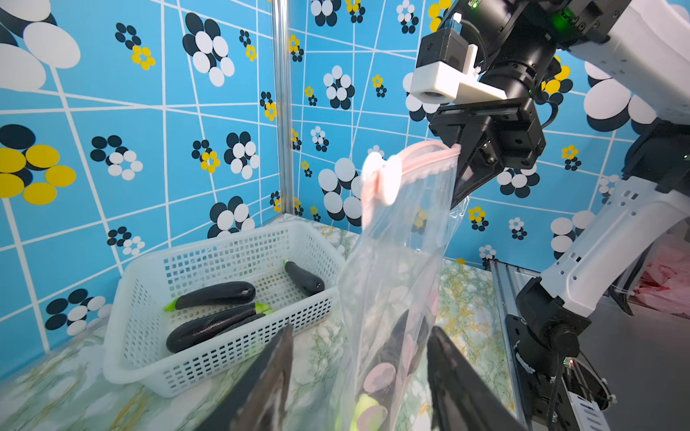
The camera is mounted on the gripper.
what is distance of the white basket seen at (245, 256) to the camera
It's roughly 572 mm from the lens.
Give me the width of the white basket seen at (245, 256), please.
Maybe 253 mm.
